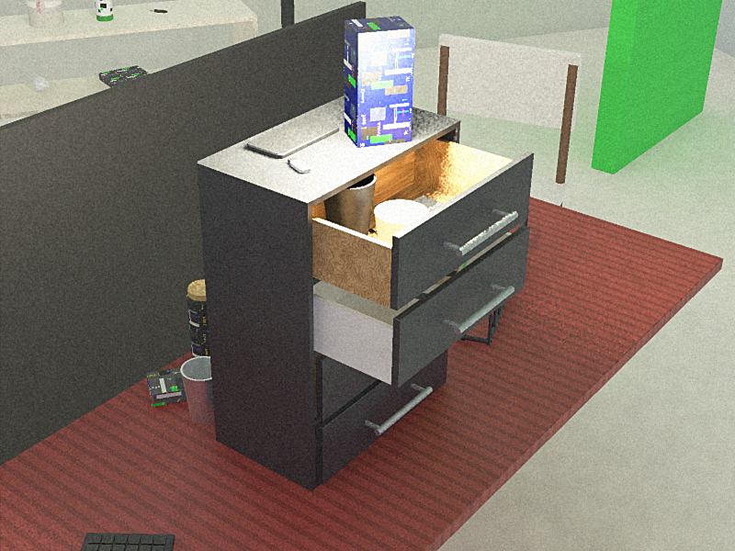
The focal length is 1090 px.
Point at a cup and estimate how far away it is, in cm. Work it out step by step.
Position in the image: (198, 388)
Edge pixels: (195, 358), (199, 423)
Size in the image = sqrt((199 - 195)^2 + (423 - 358)^2) = 65 px
Real size ≈ 11.2 cm
Depth = focal length * real size / size in the image = 1090 * 11.2 / 65 = 187.8 cm
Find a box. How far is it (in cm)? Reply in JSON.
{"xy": [165, 387], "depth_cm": 189.8}
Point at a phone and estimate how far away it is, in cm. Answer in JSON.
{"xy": [293, 137], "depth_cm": 162.9}
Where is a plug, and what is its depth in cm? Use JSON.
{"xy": [299, 165], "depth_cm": 154.3}
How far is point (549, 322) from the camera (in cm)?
214.6
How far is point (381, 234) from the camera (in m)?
1.522
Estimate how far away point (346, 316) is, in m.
1.522
